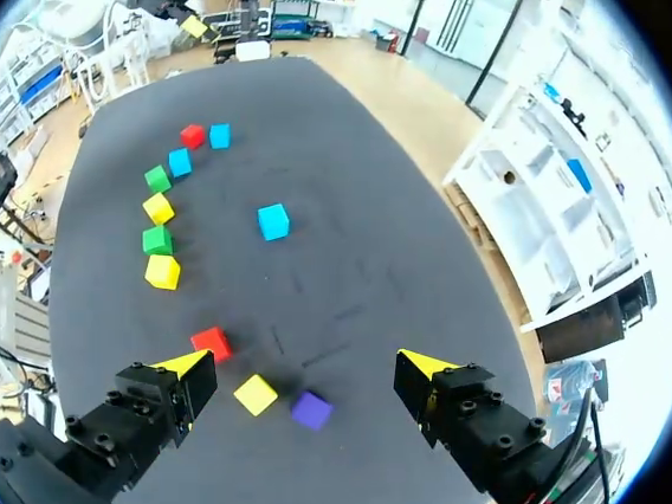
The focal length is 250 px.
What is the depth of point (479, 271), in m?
0.339
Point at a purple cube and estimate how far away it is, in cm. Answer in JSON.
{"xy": [312, 407], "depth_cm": 20.9}
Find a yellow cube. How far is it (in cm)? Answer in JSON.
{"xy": [256, 394], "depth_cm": 20.8}
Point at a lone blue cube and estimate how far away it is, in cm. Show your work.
Position in the image: (272, 221)
Opposite edges: (269, 206), (279, 238)
Size in the image = sqrt((279 - 269)^2 + (238 - 206)^2) = 34 px
True size: about 4.1 cm
Distance from the camera = focal length * true size / size in the image = 250 * 4.1 / 34 = 30.1 cm
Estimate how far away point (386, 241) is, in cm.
33.4
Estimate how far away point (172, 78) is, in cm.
47.7
